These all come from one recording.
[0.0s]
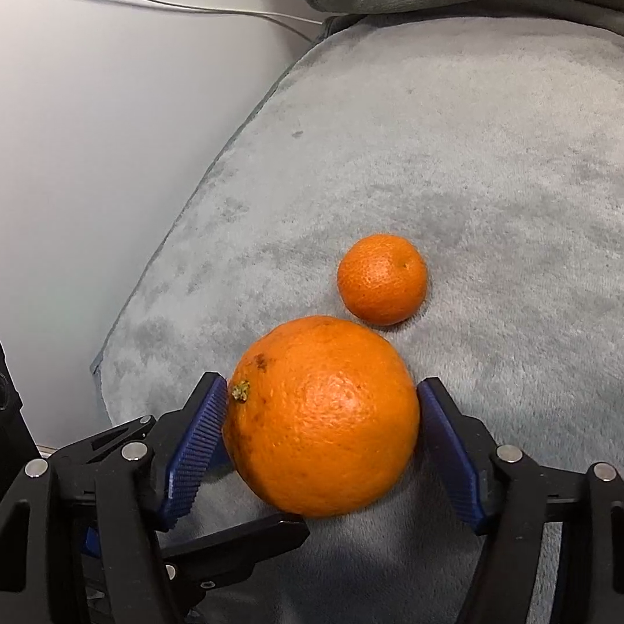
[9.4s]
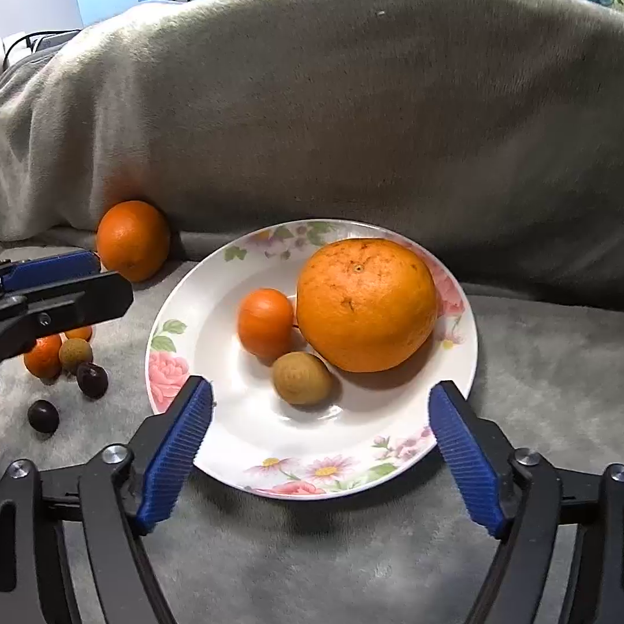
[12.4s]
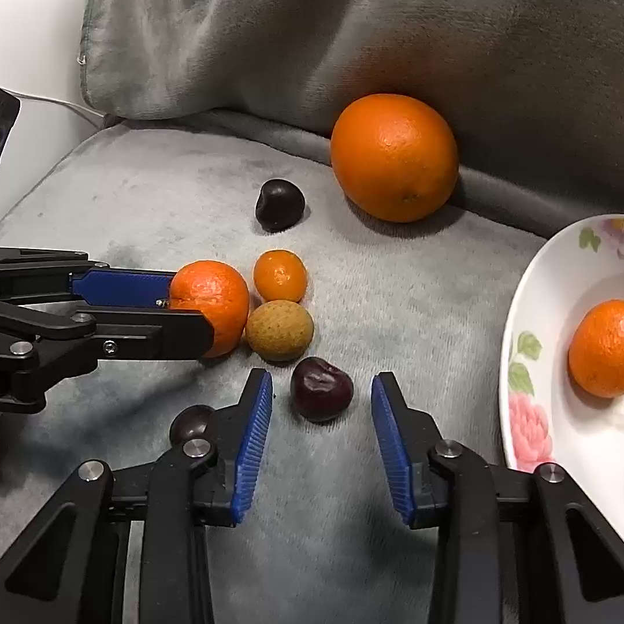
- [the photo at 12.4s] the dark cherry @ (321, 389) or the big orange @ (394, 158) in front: the dark cherry
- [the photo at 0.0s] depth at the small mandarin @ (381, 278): 13 centimetres
